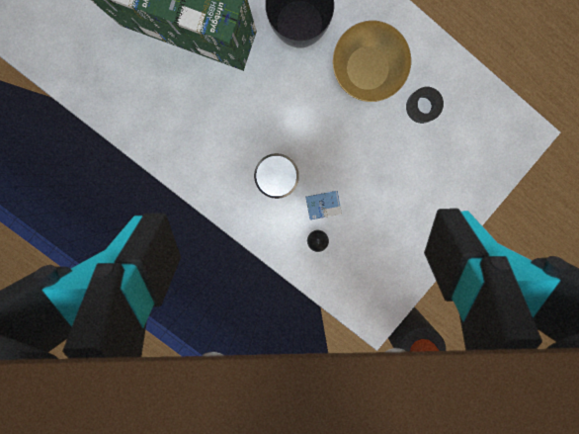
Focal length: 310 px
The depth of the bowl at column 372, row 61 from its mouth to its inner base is 1.3 inches.
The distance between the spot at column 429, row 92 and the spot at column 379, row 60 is 4.1 inches.
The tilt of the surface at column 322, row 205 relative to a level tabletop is 0 degrees.
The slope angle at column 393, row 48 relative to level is 42 degrees.
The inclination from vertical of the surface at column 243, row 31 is 0 degrees.
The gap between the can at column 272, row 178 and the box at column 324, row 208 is 1.0 inches.
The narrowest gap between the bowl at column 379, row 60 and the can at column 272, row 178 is 5.8 inches.
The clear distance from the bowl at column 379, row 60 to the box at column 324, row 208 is 6.3 inches.
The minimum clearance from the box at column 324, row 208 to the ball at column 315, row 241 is 0.8 inches.
